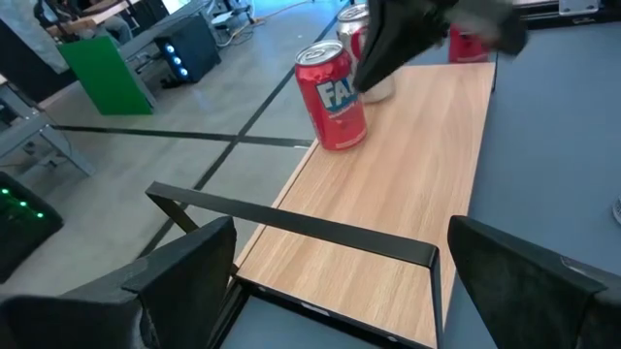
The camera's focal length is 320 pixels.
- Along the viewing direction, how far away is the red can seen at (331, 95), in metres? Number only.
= 0.360
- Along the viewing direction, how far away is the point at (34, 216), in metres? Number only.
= 2.082
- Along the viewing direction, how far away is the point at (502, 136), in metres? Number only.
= 0.419
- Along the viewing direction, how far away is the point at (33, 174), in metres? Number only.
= 3.057
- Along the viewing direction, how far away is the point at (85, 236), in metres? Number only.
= 2.025
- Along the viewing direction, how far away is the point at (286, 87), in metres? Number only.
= 2.666
